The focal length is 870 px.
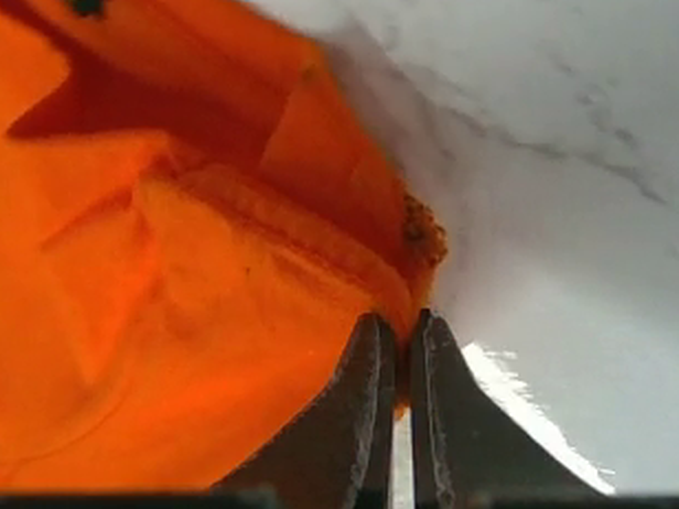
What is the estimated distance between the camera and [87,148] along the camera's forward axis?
211mm

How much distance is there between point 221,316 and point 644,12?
11.3 centimetres

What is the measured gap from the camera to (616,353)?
0.516 ft

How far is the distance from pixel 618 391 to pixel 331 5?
9.3 centimetres

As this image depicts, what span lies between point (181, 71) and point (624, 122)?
104mm

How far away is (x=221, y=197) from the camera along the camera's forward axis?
0.186 metres

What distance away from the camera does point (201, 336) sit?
0.206 metres

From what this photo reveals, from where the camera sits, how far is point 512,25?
146 mm

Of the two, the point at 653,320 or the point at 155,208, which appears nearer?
the point at 653,320

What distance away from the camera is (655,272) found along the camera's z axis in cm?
14.7

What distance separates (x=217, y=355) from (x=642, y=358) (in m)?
0.098

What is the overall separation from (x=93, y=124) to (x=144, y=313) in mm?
48

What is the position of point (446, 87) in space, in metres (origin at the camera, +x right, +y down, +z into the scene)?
(0.020, -0.031, 0.159)

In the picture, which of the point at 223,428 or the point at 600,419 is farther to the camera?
the point at 223,428

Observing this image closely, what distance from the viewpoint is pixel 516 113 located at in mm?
152

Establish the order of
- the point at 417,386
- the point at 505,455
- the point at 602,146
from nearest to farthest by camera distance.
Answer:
the point at 505,455, the point at 417,386, the point at 602,146

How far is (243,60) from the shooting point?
186 mm

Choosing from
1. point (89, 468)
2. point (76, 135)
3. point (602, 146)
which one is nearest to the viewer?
point (602, 146)

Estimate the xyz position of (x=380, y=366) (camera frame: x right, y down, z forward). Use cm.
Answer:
(0.6, 1.5, 11.9)

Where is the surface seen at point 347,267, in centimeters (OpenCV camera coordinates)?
(0.2, 0.2, 16.8)

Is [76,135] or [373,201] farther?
[76,135]

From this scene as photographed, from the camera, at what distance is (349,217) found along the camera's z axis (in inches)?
6.85

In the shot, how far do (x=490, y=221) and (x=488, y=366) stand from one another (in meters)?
0.032
